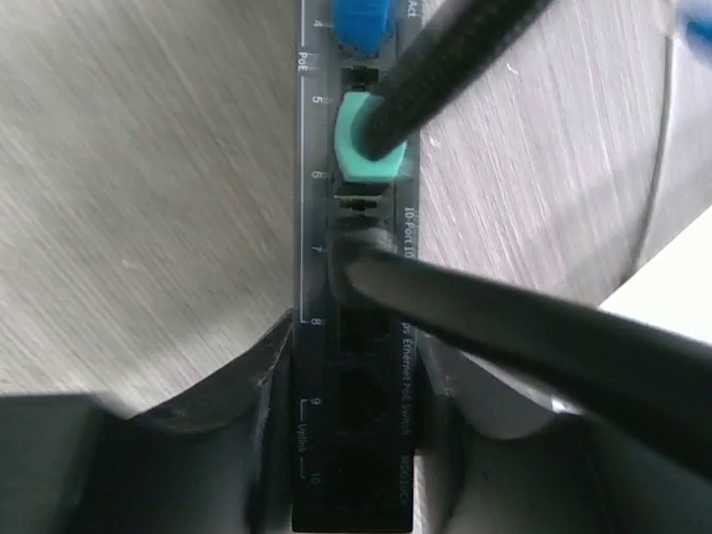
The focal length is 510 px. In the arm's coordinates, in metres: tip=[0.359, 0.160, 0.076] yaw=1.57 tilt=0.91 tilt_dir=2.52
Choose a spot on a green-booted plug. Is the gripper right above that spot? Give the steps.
Green-booted plug: pixel (360, 170)
Where the gripper would land: (267, 286)
Error right in the picture ≈ -0.025 m (measured in the arm's xy plane; from this camera angle, the point appears right of the landing spot)
Error up in the picture ≈ 0.044 m
Picture right, in the arm's axes = (cos(yaw), sin(yaw)) = (cos(1.57), sin(1.57)) = (0.001, 1.000)
Picture up, in the arm's axes = (-sin(yaw), cos(yaw)) = (-1.000, 0.001)
Move = error right × picture right + error up × picture up = -0.025 × (0.001, 1.000) + 0.044 × (-1.000, 0.001) = (-0.044, -0.025) m
Goal = tip + move = (0.359, 0.160) + (-0.044, -0.025) = (0.315, 0.135) m
Length of the move = √((-0.044)² + (-0.025)²) = 0.051 m
Lined up (within 0.02 m)? 0.051 ≥ 0.02, so no
